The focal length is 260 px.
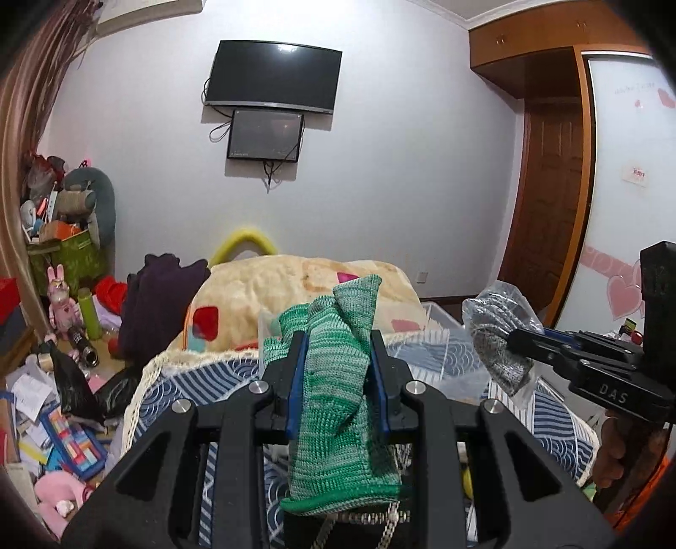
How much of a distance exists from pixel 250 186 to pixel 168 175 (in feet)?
1.68

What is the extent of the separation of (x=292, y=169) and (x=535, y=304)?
2089mm

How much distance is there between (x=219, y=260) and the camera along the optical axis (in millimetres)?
1438

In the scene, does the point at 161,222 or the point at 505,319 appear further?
the point at 161,222

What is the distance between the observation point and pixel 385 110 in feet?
4.59

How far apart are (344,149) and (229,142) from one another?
67.3cm

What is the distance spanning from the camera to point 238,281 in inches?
27.72

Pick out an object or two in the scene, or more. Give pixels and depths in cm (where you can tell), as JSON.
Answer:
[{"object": "blue patterned bedspread", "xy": [177, 393]}, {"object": "bagged grey glove", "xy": [498, 334], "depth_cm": 15.6}, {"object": "green knit glove", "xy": [338, 405], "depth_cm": 8.8}]

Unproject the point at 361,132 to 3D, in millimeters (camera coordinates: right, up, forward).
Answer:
(140, 858, 1418)

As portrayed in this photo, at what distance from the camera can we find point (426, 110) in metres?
1.46

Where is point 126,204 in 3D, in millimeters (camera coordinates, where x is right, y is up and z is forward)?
(-1273, 412, 1137)

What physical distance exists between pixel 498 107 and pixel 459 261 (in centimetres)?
144.4

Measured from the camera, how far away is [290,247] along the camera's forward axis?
5.176ft

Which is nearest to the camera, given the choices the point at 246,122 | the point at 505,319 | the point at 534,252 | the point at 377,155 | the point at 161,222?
the point at 505,319

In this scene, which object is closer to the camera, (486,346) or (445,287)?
(486,346)

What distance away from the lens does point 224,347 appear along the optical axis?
0.55 metres

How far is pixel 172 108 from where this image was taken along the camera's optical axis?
1.03 meters

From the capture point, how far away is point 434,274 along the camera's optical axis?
2.00m
